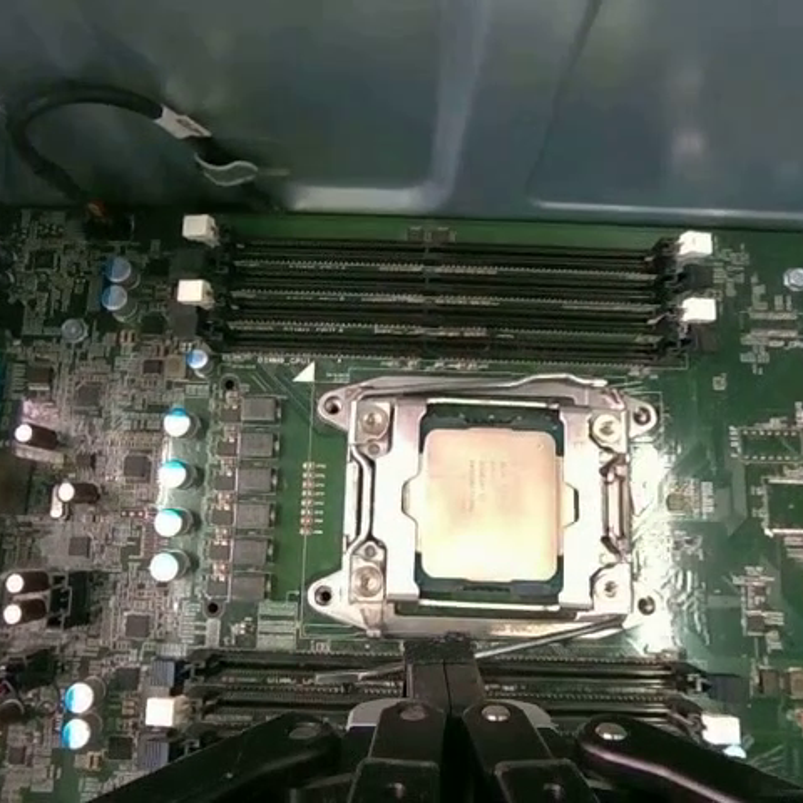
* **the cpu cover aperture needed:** 83 millimeters
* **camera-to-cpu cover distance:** 192 millimeters
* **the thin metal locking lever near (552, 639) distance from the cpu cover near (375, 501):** 64 millimeters
